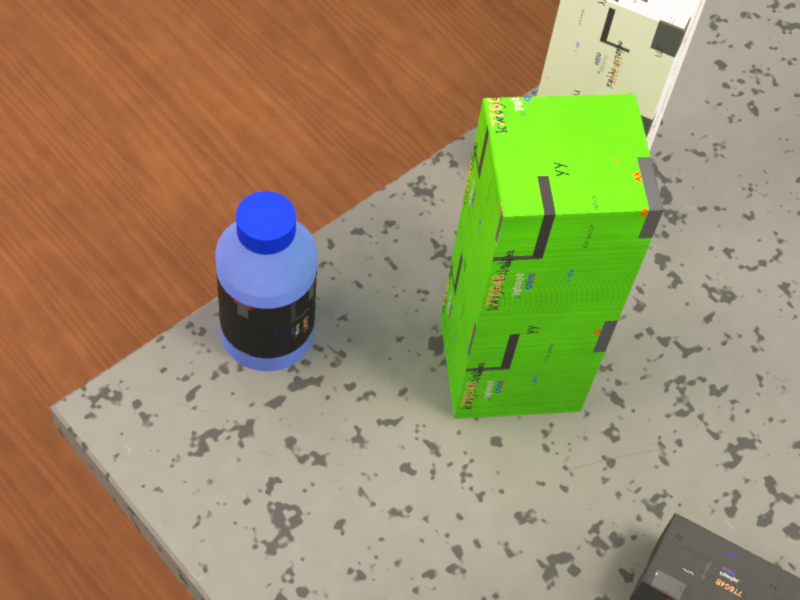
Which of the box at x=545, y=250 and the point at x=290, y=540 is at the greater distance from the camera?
the point at x=290, y=540
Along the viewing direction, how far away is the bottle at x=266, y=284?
0.703 metres
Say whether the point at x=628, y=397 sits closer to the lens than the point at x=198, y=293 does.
yes
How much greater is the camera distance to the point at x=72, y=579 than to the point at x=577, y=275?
0.740 metres
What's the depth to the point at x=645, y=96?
0.723 metres
